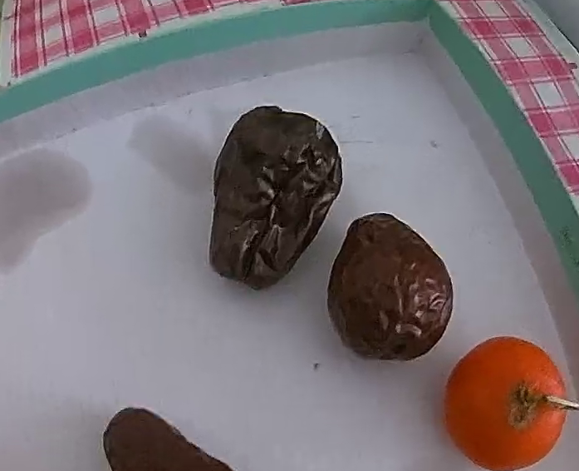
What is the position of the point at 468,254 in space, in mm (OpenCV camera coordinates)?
(60, 3, 165)

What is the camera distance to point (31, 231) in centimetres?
16.6

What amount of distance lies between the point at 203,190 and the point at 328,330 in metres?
0.064

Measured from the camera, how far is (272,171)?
14.3cm

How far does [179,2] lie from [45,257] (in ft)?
0.443

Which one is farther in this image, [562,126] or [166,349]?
[562,126]

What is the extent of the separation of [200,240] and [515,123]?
0.115 metres

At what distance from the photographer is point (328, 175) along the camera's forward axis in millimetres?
151

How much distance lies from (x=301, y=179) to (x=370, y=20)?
0.088 metres

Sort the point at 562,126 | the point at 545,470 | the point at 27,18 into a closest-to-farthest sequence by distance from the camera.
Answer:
1. the point at 545,470
2. the point at 562,126
3. the point at 27,18

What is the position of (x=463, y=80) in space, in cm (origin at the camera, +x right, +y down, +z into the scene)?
(6.7, -6.2, 18.3)

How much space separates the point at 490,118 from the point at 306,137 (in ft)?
0.251

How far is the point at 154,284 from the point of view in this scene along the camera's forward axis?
157 millimetres

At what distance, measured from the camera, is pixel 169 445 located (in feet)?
0.368

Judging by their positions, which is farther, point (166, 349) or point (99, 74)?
point (99, 74)

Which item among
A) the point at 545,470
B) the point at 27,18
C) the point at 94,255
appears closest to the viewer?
the point at 545,470

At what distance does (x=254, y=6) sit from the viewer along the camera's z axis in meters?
0.215

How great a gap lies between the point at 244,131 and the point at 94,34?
0.116 metres

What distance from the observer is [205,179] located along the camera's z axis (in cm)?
17.5

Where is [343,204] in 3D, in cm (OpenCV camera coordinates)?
(1.8, -1.1, 17.1)

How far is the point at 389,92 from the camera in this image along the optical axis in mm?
195

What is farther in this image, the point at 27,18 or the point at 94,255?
the point at 27,18

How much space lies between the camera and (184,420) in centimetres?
13.8
